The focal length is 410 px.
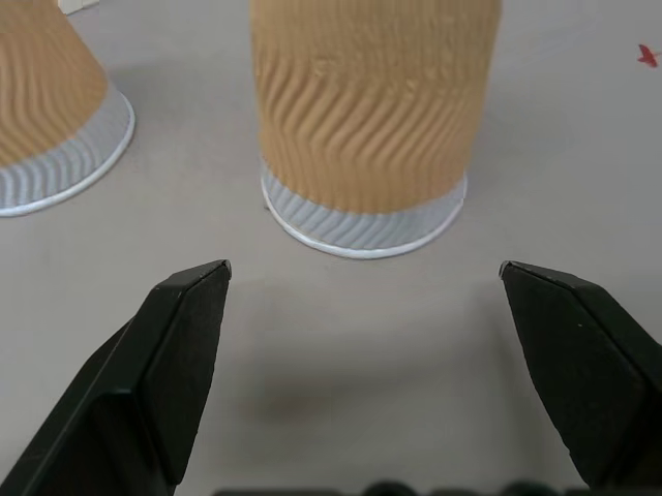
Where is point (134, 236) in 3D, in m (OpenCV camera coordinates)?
(-0.064, -0.005, 0.132)

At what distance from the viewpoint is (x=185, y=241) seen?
5.11 inches

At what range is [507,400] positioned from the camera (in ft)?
0.304

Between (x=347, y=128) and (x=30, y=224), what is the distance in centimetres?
11.6

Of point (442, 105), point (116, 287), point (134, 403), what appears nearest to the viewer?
point (134, 403)

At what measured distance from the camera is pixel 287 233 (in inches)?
5.13

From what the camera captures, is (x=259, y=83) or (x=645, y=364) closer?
(x=645, y=364)

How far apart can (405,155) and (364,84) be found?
0.021 m

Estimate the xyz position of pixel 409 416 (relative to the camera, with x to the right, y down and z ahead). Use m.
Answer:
(0.019, 0.040, 0.096)

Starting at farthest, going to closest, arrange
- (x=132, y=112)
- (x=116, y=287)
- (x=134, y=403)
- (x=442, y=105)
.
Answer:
(x=132, y=112) > (x=116, y=287) > (x=442, y=105) > (x=134, y=403)

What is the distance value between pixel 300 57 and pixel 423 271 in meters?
0.068

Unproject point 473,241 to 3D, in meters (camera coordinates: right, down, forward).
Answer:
(0.044, -0.003, 0.124)

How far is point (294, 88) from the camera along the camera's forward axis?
90mm

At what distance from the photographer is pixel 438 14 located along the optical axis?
0.074m

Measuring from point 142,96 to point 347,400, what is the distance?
0.487 ft

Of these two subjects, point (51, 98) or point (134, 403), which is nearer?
point (134, 403)

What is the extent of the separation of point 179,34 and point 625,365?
0.212 m

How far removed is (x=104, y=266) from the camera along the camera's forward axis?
126 mm

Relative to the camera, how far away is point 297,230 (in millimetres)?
128

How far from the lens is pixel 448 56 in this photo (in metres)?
0.082

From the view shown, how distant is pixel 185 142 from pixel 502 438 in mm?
140

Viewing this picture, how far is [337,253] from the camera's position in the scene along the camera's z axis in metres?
0.124

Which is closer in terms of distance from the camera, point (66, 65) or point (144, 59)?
point (66, 65)
